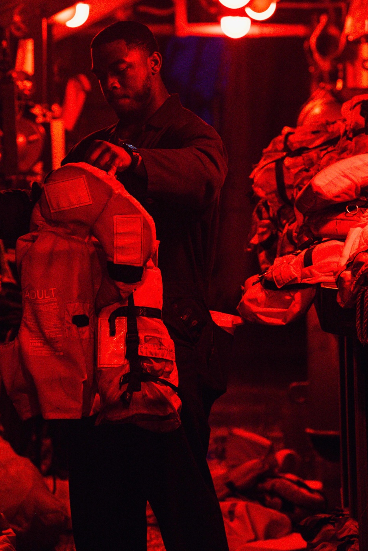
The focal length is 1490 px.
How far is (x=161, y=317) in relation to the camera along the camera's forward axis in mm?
4149

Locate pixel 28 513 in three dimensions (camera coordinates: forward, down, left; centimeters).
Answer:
(647, 103, 68)

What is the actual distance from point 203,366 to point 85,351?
2.38ft

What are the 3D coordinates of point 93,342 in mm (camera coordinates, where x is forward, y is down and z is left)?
(4039, 182, 246)

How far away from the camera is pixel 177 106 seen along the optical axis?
194 inches

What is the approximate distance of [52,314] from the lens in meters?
4.00

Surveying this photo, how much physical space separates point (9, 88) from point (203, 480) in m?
4.97

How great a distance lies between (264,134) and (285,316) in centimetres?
1109

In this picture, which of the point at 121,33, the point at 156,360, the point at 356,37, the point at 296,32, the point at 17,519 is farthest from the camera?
the point at 296,32

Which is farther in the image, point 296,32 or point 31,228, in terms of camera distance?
point 296,32

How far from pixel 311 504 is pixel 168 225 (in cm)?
341

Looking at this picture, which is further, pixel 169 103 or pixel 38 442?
pixel 38 442

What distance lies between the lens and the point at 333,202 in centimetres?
495

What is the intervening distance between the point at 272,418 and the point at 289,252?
25.7 feet

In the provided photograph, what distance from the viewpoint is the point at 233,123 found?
1588cm

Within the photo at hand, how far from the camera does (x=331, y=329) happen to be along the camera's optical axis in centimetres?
470

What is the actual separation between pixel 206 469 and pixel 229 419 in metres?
9.05

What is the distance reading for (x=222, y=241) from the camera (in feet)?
50.7

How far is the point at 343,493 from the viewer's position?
21.5 ft

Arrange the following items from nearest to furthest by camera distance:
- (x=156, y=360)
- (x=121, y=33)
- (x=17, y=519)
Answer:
(x=156, y=360) → (x=121, y=33) → (x=17, y=519)

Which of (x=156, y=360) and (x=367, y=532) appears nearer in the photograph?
(x=156, y=360)

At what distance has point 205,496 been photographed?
4.44 m

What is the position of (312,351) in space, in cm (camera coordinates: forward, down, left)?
(1069, 54, -92)
